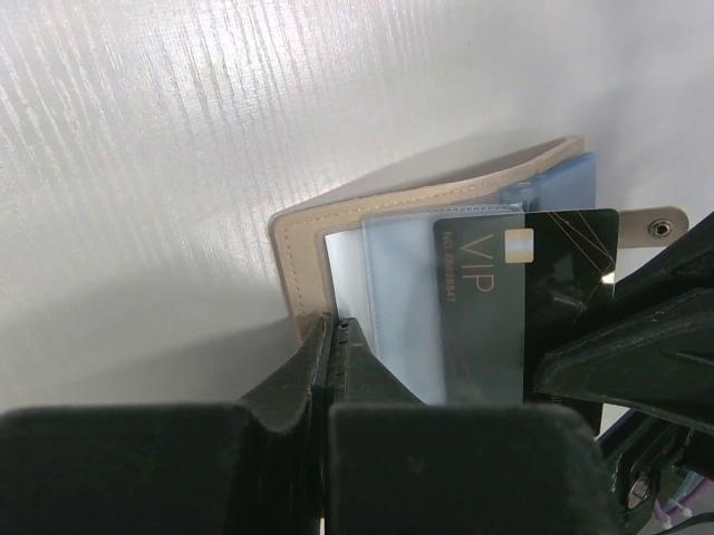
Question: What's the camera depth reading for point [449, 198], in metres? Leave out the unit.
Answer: 0.146

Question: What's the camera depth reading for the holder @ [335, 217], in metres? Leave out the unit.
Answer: 0.140

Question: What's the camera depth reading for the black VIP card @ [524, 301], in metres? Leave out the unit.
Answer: 0.139

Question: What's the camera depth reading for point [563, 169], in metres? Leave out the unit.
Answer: 0.167

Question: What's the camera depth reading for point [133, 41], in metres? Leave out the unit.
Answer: 0.103

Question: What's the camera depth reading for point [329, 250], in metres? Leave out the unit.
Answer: 0.141

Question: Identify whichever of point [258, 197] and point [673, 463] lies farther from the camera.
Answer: point [673, 463]

